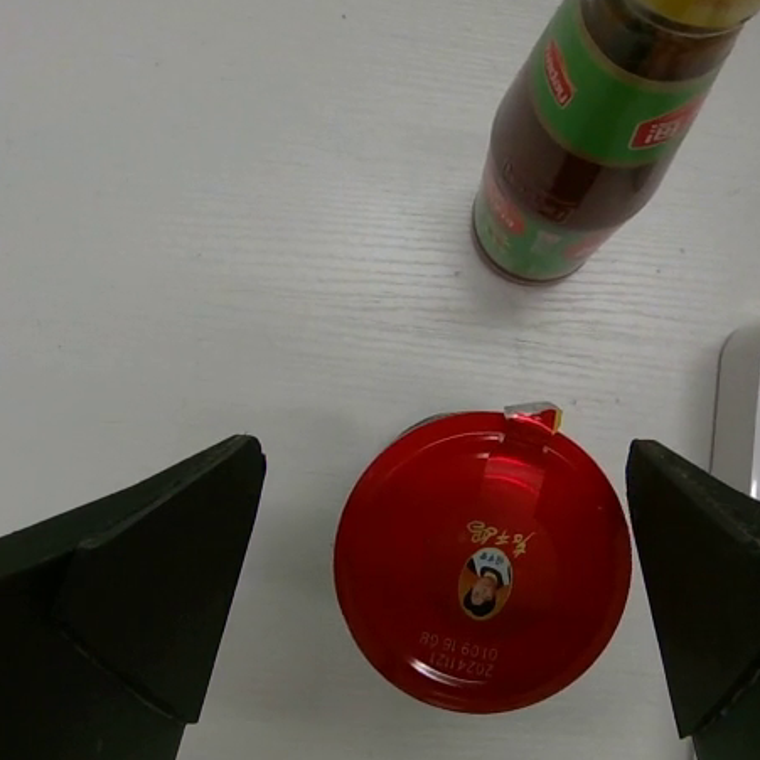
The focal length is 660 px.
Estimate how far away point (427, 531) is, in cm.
14.1
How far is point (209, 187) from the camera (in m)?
0.279
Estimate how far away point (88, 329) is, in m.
0.273
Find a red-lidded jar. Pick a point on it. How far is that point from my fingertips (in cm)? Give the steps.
Where the fingertips would meet: at (440, 453), depth ≈ 14.9 cm
Red-lidded jar: at (482, 545), depth ≈ 14.2 cm
Ahead = object depth − fingertip depth = 14.2 − 14.9 = -0.7 cm
Right of the fingertips ≈ 0.9 cm
Down from the fingertips ≈ 1.9 cm
Straight-line distance = √(ahead² + right² + down²) = √((-0.7)² + 0.9² + 1.9²) = 2.2 cm
